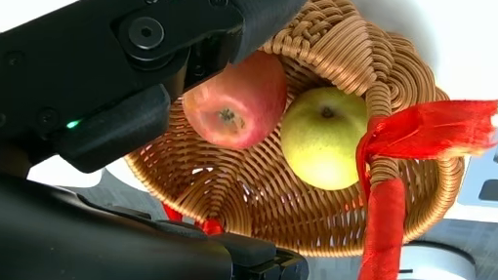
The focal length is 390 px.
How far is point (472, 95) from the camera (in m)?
0.248
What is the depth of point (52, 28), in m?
0.073
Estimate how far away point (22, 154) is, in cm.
7.2
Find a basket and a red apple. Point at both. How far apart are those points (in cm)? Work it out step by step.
Basket: at (247, 188), depth ≈ 28.6 cm
Red apple: at (234, 109), depth ≈ 20.7 cm
Offset in the image plane ≈ 5.2 cm
Depth offset = 28.6 − 20.7 = 7.9 cm
Distance = √(offset in the image plane² + depth offset²) = √(5.2² + 7.9²) = 9.5 cm
